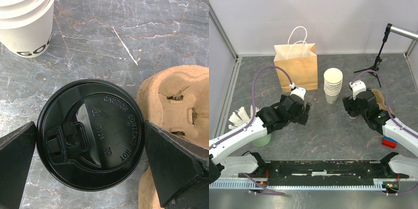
Operator: How far across, left or right, is the brown pulp cup carrier at pixel x=195, y=104 from the jaws?
Robot: 137 millimetres to the right
Operator: Along the approach axis, how far is the brown pulp cup carrier at pixel x=195, y=104 ahead of the jaws?
Robot: 73 millimetres
